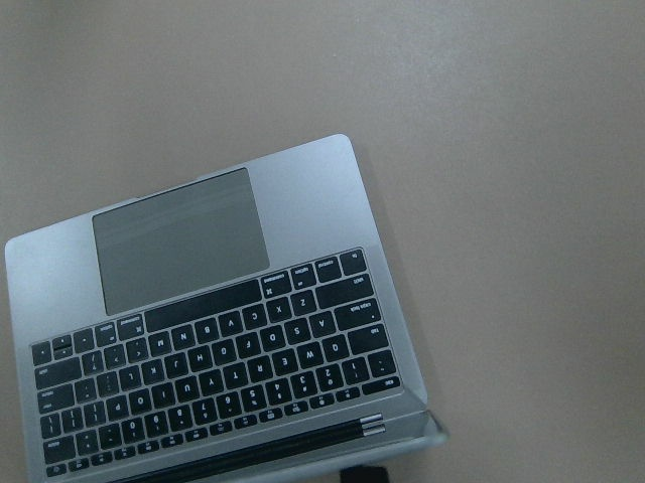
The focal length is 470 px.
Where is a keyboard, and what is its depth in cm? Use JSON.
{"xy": [283, 344], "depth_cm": 33.7}
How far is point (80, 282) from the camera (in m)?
0.374
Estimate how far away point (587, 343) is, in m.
0.315
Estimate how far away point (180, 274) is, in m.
0.361
